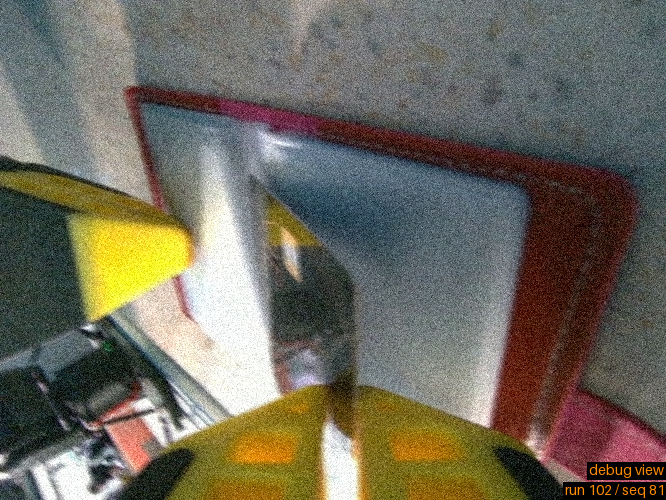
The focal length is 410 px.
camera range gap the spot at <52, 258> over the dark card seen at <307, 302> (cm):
2.4
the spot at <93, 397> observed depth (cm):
39.1
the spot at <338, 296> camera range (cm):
8.0
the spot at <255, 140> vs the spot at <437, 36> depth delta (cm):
3.8
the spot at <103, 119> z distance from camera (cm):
18.7
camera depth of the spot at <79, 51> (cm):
17.1
